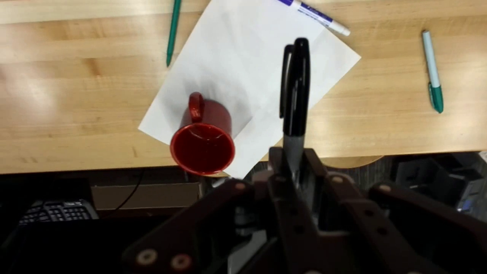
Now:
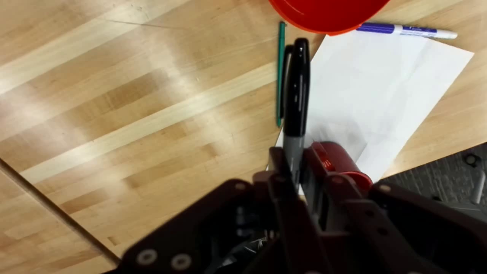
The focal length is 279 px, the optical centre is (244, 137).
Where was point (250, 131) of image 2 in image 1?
[139, 61]
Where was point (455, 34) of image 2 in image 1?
[348, 32]
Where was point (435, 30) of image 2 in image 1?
[330, 20]
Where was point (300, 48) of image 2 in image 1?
moved
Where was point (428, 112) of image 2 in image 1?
[314, 104]
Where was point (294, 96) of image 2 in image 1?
moved
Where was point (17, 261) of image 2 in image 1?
out of view
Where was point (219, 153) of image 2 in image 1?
[103, 73]
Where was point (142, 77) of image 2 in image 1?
out of view
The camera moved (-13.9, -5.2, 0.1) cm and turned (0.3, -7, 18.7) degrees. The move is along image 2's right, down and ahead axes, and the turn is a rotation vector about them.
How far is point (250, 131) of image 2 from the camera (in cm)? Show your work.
Match in image 1: (139, 61)
Lens distortion: small
With the camera's turn undone = (139, 61) rotated by (-0.3, 7, -18.7) degrees = (158, 96)
Shift in x = 158 - 250 = -92 px
Pixels from centre = 158 - 244 = -86 px
Depth = (focal length * move right - pixels from centre * move ahead) / shift = (279 * (-13.9) - (-86) * 0.1) / (-92) = (-3878.1 - (-8.6)) / (-92) = -3869.5 / (-92) = 42.1 cm
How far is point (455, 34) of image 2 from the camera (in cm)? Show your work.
Match in image 1: (348, 32)
Lens distortion: small
With the camera's turn undone = (348, 32) rotated by (-0.3, 7, -18.7) degrees = (346, -6)
Shift in x = 346 - 455 = -109 px
Pixels from centre = 346 - 244 = 102 px
Depth = (focal length * move right - pixels from centre * move ahead) / shift = (279 * (-13.9) - 102 * 0.1) / (-109) = (-3878.1 - 10.2) / (-109) = -3888.3 / (-109) = 35.7 cm
